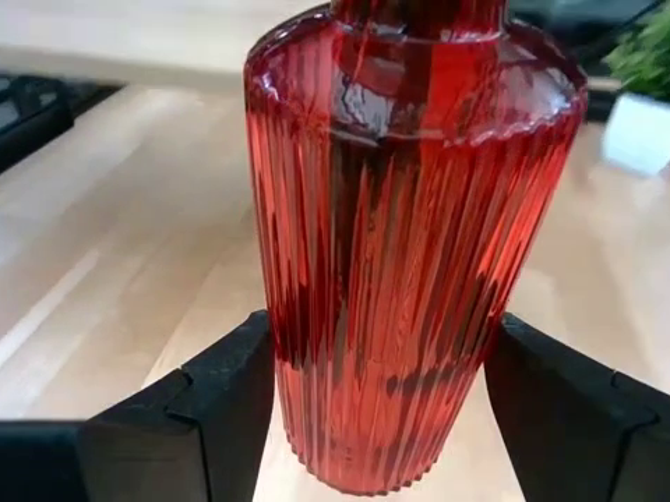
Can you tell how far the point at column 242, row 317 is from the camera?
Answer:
28.0 cm
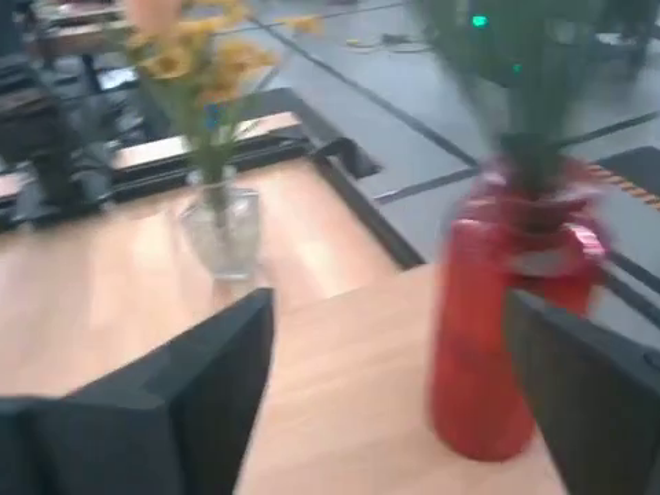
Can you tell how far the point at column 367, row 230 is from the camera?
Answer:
57.5 cm
